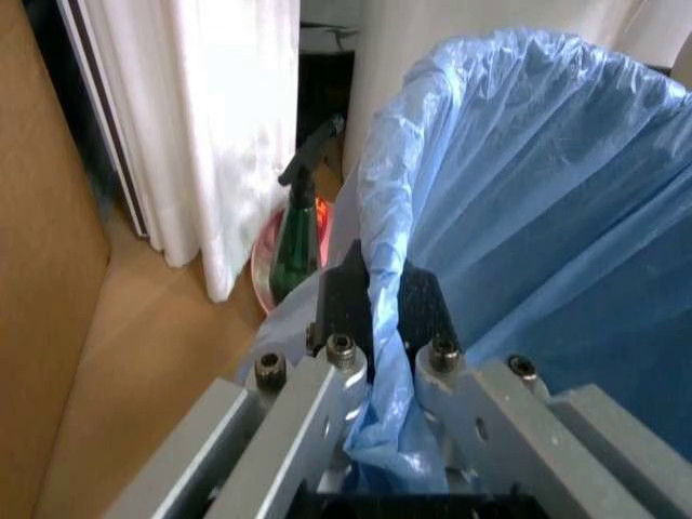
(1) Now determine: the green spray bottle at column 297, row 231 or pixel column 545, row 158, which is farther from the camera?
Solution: The green spray bottle at column 297, row 231
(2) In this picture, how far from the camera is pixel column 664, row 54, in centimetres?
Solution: 101.5 cm
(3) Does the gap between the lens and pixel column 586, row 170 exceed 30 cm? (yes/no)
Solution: No
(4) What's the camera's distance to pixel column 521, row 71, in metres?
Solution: 0.156 m
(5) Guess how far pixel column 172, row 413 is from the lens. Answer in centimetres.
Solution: 45.7 cm
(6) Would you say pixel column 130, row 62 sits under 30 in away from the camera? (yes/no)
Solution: Yes
